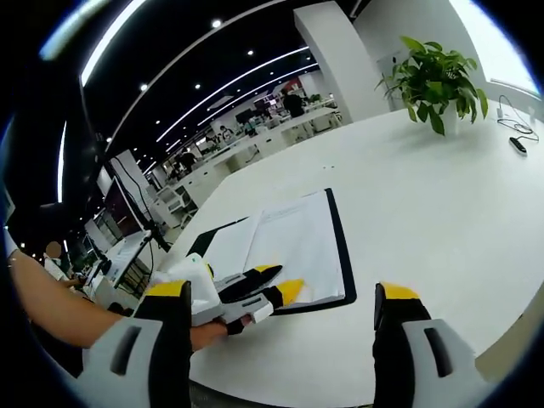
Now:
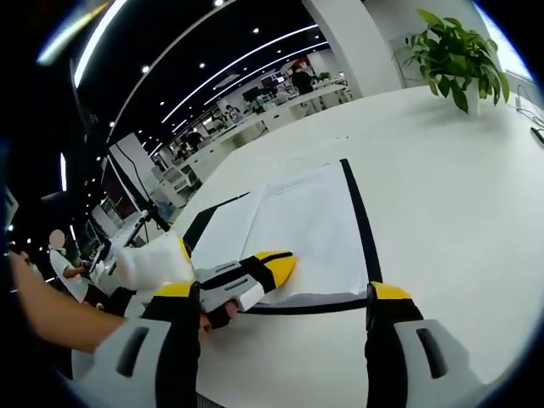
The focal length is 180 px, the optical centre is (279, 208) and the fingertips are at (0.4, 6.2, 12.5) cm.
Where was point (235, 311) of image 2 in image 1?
[248, 322]
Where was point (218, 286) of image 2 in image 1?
[235, 301]
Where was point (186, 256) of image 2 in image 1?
[211, 278]
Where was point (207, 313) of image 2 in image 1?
[227, 324]
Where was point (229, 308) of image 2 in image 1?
[243, 320]
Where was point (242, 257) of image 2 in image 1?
[244, 272]
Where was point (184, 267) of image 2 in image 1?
[212, 288]
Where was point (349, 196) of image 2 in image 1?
[331, 222]
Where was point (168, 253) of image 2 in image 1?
[199, 277]
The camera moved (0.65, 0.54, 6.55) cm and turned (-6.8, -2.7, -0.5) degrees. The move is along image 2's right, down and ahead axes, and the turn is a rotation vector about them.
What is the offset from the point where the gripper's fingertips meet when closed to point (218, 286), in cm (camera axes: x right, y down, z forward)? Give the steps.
Match in image 1: (235, 301)
Lens distortion: too large to triangulate
Depth by eye ≈ 18.5 cm
Right of the camera ≈ -7.0 cm
Down from the camera ≈ 8.9 cm
From the fingertips = (right, down, depth) − fingertips = (-7.0, 8.9, 18.5) − (0.4, 6.2, 12.5) = (-7.4, 2.7, 6.0) cm
Would closing now pinch that exact spot? no
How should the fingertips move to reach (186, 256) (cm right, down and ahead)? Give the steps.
Match in image 1: (211, 278)
Lens distortion: too large to triangulate
Depth by eye ≈ 14.9 cm
Right of the camera ≈ -8.7 cm
Down from the camera ≈ 4.5 cm
From the fingertips = (right, down, depth) − fingertips = (-8.7, 4.5, 14.9) − (0.4, 6.2, 12.5) = (-9.1, -1.7, 2.4) cm
Would closing now pinch that exact spot? no
